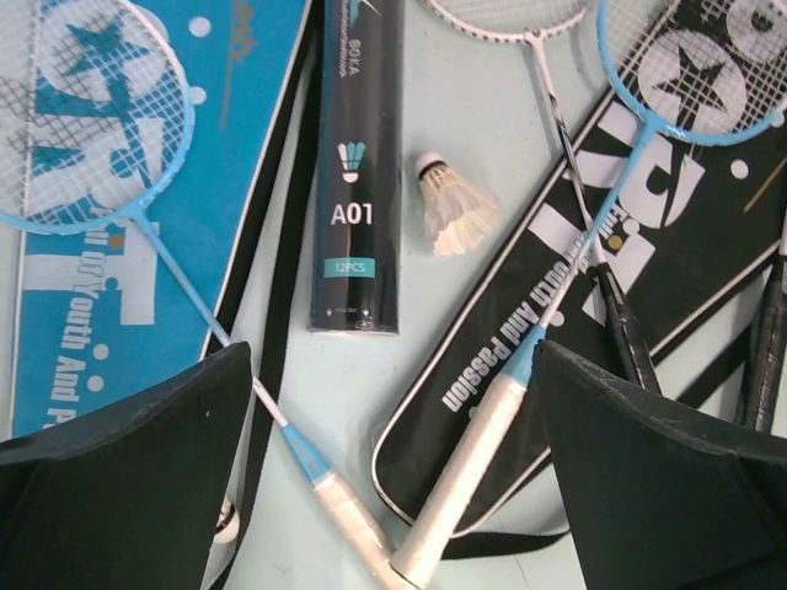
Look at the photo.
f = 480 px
Query: In Hebrew reading order, which of the dark racket handle at pixel (621, 320) or the shuttlecock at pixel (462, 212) would be read last?
Result: The shuttlecock
Query: Which way do you tap the black-wrapped racket handle at pixel (769, 325), left or right in this view, to open the gap between it and the shuttlecock?
Result: Right
Query: Is there more horizontal room between the dark racket handle at pixel (621, 320) and the right edge of the photo than between it and the left edge?
Result: No
Query: The black-wrapped racket handle at pixel (769, 325) would linger in the frame longest under a pan in which direction, right or left?
Result: Right
